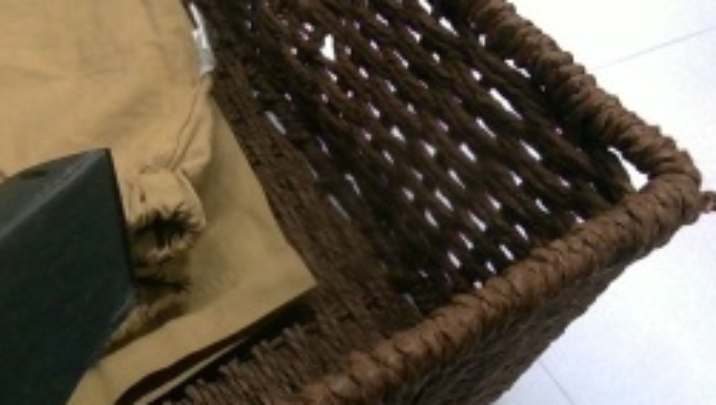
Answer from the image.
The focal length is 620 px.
How far off is the point at (338, 69) from whoever took this picture? [centimeters] Digits only. Answer: 22.7
How far off is the dark brown wicker basket at (477, 155) from whoever took this picture? [centimeters] Digits only. Answer: 17.8
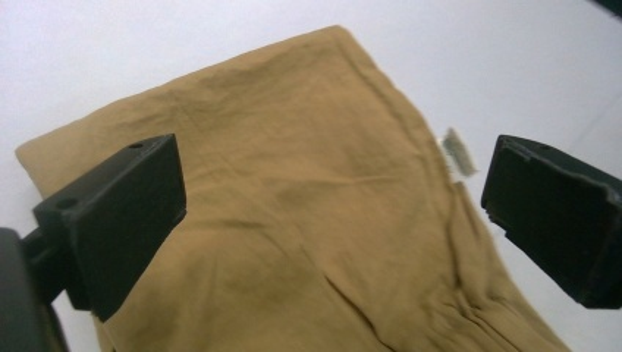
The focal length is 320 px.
How far off is the tan garment at (294, 220) from whoever took this picture? [centimeters] Digits only. Answer: 14.1
How far off is the point at (176, 275) from whoever took this picture? [centimeters] Digits only. Answer: 12.0
